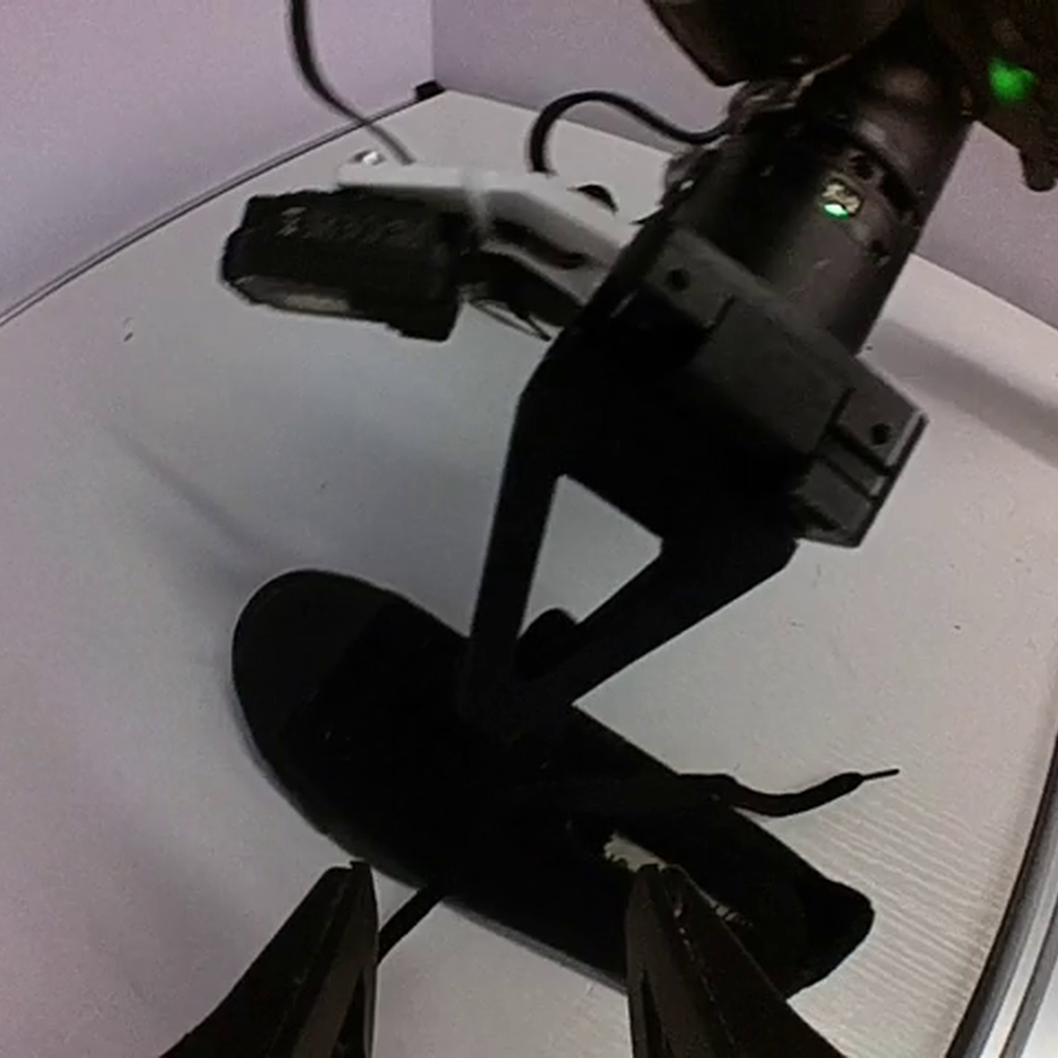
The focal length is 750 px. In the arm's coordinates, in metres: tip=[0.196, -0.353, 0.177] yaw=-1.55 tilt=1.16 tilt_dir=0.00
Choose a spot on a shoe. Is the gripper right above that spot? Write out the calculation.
Shoe: at (378, 750)
Where the gripper would land: (492, 993)
Error right in the picture ≈ -0.040 m
Error up in the picture ≈ 0.076 m
Picture right, in the arm's axes = (cos(yaw), sin(yaw)) = (cos(-1.55), sin(-1.55)) = (0.021, -1.000)
Picture up, in the arm's axes = (-sin(yaw), cos(yaw)) = (1.000, 0.021)
Move = error right · picture right + error up · picture up = -0.040 · (0.021, -1.000) + 0.076 · (1.000, 0.021) = (0.075, 0.042) m
Goal = tip + move = (0.196, -0.353) + (0.075, 0.042) = (0.271, -0.311) m
Distance to move = √(0.075² + 0.042²) = 0.086 m
Lined up (within 0.02 m)? 0.086 ≥ 0.02, so no
